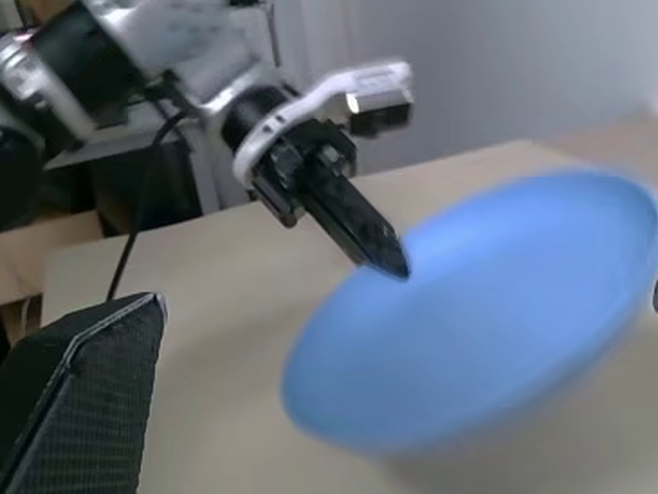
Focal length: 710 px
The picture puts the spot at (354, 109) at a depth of 0.40m.
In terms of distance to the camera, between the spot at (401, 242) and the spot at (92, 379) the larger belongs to the spot at (401, 242).
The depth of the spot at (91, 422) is 0.07m.
